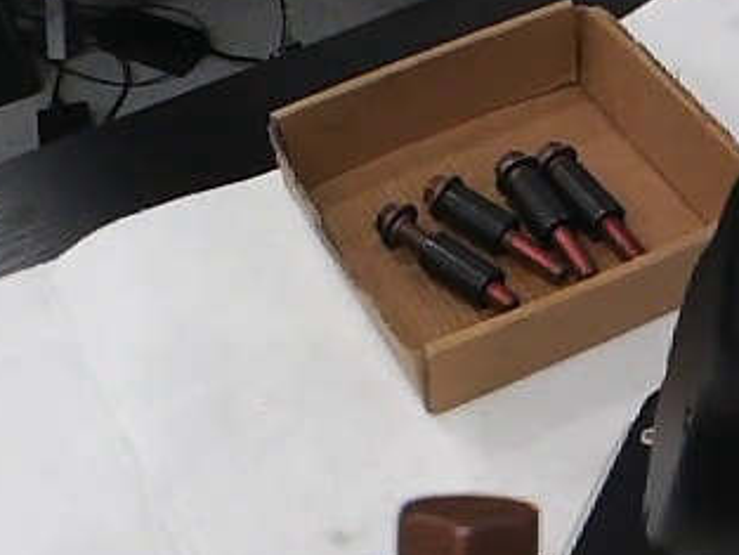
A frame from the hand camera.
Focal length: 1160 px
Question: Would rotating the camera to the left push the white cloth seen at (29, 546) further from the centre of view?
Options: no | yes
Answer: no

Question: If you guide a person sharing the camera's view toward the white cloth seen at (29, 546) by clock directions, with 12 straight ahead, is it closer to 9 o'clock or 3 o'clock?
Options: 9 o'clock | 3 o'clock
Answer: 9 o'clock

